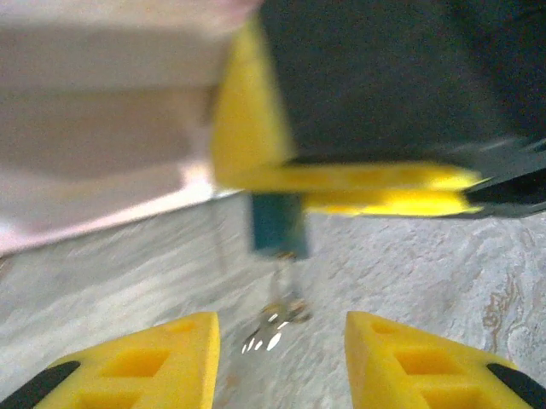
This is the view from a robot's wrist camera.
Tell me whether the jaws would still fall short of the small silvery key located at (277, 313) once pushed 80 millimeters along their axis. no
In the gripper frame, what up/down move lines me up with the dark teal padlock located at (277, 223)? up by 2.9 centimeters
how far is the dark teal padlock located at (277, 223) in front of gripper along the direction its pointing 0.8 centimeters
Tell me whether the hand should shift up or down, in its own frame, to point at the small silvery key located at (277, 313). down
